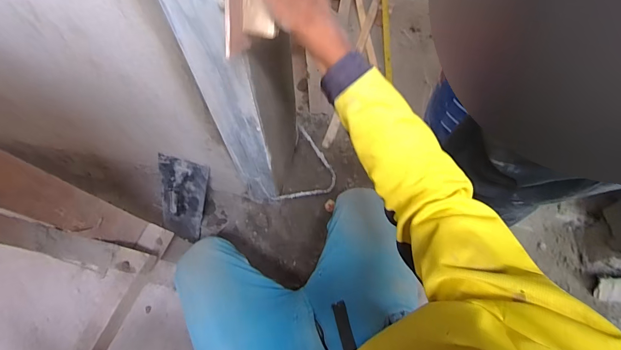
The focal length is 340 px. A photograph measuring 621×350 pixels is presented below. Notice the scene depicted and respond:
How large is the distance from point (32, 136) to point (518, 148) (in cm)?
106.3

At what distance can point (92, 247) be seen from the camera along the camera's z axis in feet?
1.72

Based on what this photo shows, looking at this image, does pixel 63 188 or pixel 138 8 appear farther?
pixel 63 188

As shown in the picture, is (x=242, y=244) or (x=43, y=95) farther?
(x=242, y=244)

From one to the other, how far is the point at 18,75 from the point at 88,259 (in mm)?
354

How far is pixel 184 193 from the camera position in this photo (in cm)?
81.5

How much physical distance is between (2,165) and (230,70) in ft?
0.85

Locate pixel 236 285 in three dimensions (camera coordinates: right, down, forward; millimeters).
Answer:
(-134, 200, 625)

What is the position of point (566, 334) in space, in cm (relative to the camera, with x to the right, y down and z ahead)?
(17.0, 10.6, 22.8)

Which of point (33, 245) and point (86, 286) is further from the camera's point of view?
point (86, 286)

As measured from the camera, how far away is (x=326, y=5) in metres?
0.34

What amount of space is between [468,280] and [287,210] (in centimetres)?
67.5

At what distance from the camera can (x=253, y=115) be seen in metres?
0.50

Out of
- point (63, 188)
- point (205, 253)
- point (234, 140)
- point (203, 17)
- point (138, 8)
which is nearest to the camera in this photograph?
point (203, 17)

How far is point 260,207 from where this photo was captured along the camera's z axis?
952 mm

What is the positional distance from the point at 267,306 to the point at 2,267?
78.8 centimetres

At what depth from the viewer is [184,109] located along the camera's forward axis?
56.8 centimetres

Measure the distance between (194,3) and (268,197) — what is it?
0.47 m

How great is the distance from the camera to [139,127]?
70.8cm

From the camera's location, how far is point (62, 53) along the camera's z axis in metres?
0.50

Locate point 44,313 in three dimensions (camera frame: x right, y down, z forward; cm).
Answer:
(-66.9, 34.8, 86.5)

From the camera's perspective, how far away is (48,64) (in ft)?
1.80

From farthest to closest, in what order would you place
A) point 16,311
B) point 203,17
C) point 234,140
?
point 16,311
point 234,140
point 203,17
